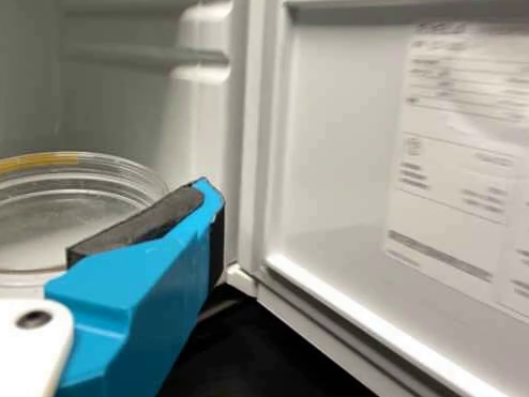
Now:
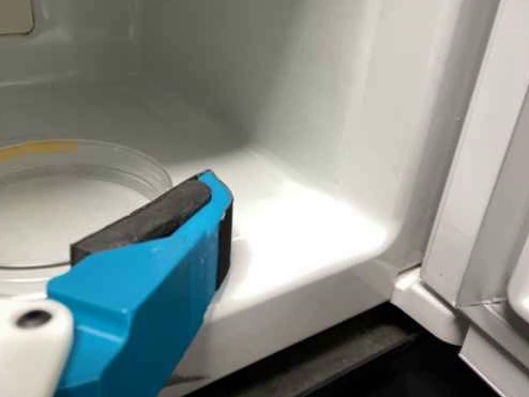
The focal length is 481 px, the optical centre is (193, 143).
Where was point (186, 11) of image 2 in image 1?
[96, 122]
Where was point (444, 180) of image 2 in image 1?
[238, 207]
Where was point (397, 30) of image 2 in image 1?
[206, 134]
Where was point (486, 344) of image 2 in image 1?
[268, 290]
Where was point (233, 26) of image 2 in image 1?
[127, 132]
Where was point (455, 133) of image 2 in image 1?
[237, 182]
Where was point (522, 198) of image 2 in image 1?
[265, 210]
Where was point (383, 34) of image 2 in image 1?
[201, 136]
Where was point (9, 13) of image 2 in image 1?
out of view
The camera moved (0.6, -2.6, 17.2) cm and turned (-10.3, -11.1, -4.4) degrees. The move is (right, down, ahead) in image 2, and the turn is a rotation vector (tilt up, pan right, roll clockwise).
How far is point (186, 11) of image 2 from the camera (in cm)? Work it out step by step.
Match in image 1: (96, 122)
Lens distortion: small
Corrected for the turn = (96, 122) rotated by (10.3, 11.1, 4.4) degrees = (195, 31)
Shift in y = 31 - 11 = 20 px
Pixels from centre = 31 - 143 = -112 px
Depth = (focal length × move down - pixels from centre × move ahead) / shift = (481 × (-2.6) - (-112) × 17.2) / 20 = (-1250.6 - (-1926.4)) / 20 = 675.8 / 20 = 33.8 cm
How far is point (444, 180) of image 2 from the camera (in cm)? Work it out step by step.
Match in image 1: (238, 207)
Lens distortion: small
Corrected for the turn = (238, 207) rotated by (10.3, 11.1, 4.4) degrees = (332, 128)
Shift in x = 332 - 444 = -112 px
Pixels from centre = 332 - 193 = 139 px
Depth = (focal length × move right - pixels from centre × move ahead) / shift = (481 × 0.6 - 139 × 17.2) / (-112) = (288.6 - 2390.8) / (-112) = -2102.2 / (-112) = 18.8 cm
